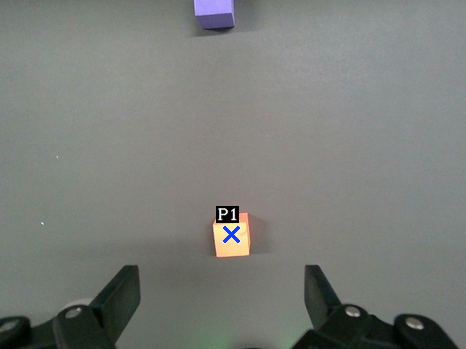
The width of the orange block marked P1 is 67 mm.
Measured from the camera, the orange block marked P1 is 506 mm away.
